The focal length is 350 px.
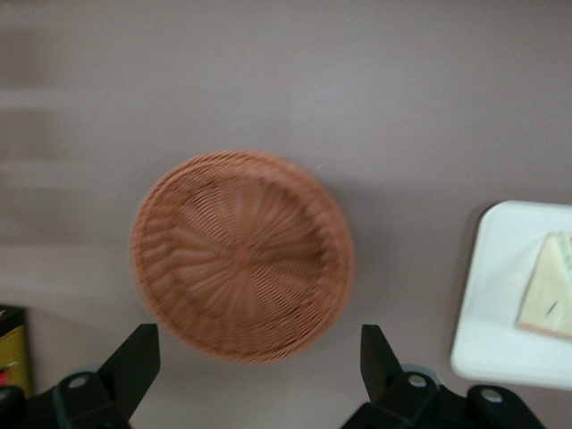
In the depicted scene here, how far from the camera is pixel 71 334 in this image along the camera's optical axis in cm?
55.7

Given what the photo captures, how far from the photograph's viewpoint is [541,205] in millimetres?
457

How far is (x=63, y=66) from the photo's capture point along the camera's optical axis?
0.463 m

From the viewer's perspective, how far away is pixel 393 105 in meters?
0.444

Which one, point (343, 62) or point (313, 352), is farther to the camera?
point (313, 352)

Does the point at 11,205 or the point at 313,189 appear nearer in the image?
the point at 313,189

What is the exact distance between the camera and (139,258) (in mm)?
460

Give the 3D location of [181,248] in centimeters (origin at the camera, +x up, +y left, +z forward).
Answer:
(-4.2, 15.2, 49.5)

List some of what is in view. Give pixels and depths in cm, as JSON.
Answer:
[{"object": "sandwich", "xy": [550, 286], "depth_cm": 48.0}, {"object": "cream tray", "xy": [486, 296], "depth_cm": 49.0}, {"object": "reddish-brown wicker basket", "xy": [241, 256], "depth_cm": 49.0}]

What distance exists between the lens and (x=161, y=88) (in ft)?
1.509

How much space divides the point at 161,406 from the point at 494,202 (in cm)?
60.4

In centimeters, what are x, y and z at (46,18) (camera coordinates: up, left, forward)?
(26.2, 31.7, 45.2)

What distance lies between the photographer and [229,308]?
510 mm

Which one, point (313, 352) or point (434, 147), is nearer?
point (434, 147)

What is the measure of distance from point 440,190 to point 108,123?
462mm

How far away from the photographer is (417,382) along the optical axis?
0.102m

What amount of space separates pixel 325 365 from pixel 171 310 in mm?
249

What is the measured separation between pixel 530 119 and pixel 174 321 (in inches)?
21.30
